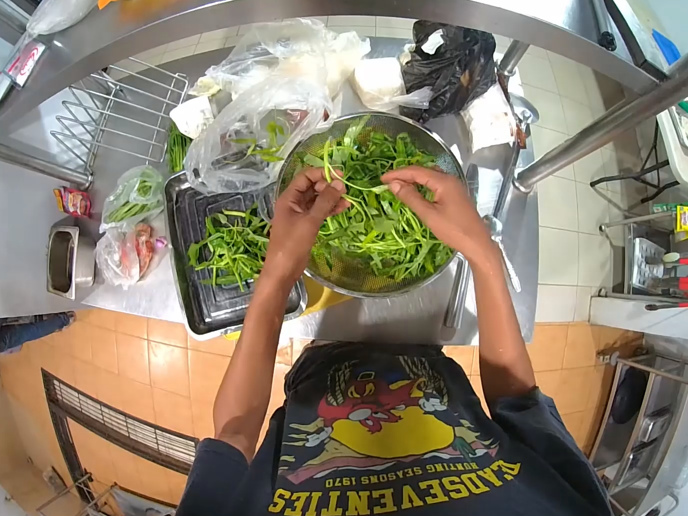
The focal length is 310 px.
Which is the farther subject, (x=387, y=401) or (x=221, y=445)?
(x=387, y=401)

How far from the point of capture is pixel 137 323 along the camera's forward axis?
1.494 m

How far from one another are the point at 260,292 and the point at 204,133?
29.6 centimetres

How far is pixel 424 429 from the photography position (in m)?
0.289

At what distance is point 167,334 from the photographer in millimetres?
1477

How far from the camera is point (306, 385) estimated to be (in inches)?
18.06

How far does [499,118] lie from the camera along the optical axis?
0.497 meters

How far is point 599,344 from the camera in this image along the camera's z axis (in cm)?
129.0

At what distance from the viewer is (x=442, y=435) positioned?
0.905ft

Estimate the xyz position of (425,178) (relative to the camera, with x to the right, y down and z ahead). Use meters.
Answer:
(0.092, -0.089, 0.329)

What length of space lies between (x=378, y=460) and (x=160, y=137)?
0.769m

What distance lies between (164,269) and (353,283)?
0.425 m

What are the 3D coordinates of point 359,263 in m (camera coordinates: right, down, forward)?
(0.027, 0.009, 0.548)

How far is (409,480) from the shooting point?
210 millimetres

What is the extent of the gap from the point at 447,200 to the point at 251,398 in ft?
1.082

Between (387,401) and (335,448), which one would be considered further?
(387,401)

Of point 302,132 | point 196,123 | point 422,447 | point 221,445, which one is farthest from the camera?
point 196,123

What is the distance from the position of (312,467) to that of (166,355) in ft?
5.307

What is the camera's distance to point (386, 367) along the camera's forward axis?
447mm

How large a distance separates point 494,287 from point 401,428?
187 millimetres

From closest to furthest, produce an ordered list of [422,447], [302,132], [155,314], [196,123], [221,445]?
[422,447] < [221,445] < [302,132] < [196,123] < [155,314]

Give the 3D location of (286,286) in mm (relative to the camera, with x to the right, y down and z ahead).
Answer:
(-65, 32, 348)

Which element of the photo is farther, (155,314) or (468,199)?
(155,314)
